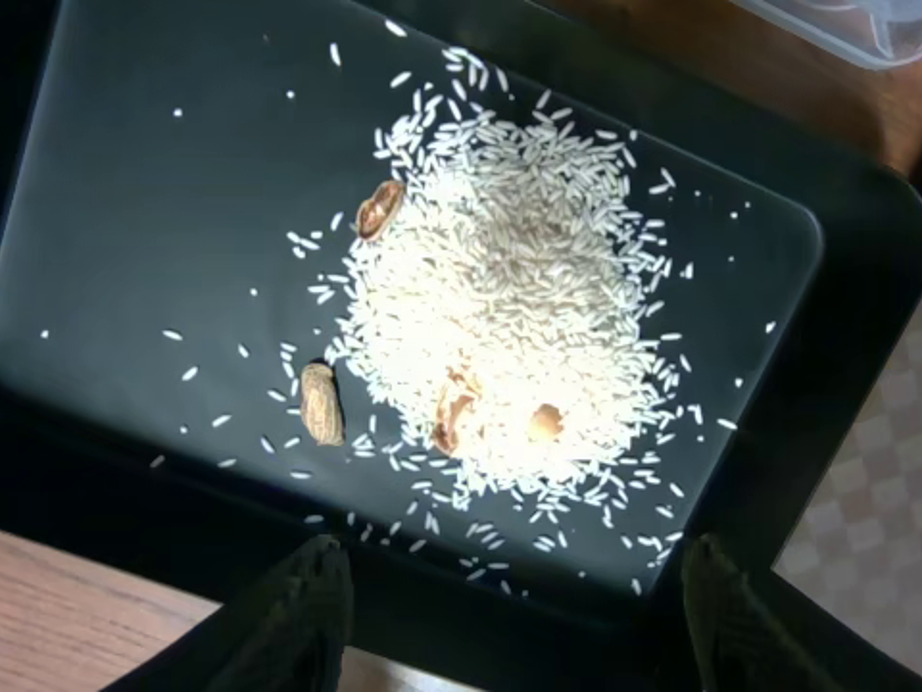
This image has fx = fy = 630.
sideways alignment to the black tray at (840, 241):
right 10.5 cm
TCP to the black tray along tool axis:
12.3 cm
